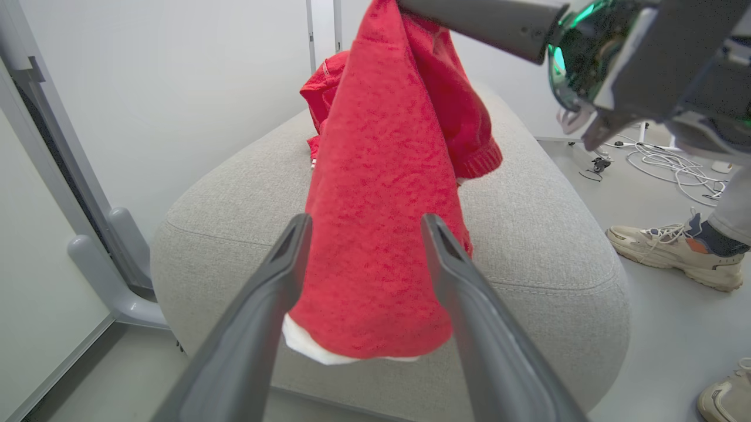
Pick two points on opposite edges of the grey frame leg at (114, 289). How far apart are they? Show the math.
Actual size ≈ 19.9 cm
Edge pixels: (68, 244), (152, 327)
Apparent size = √((152 - 68)² + (327 - 244)²) = 118 px
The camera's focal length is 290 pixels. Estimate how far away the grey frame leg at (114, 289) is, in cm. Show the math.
Distance from the camera = focal length · actual size / apparent size = 290 · 19.9 / 118 = 48.9 cm
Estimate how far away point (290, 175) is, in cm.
36.4
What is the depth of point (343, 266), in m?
0.153
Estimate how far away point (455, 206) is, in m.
0.148
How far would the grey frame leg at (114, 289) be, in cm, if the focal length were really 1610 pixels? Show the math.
Distance from the camera = focal length · actual size / apparent size = 1610 · 19.9 / 118 = 271.5 cm
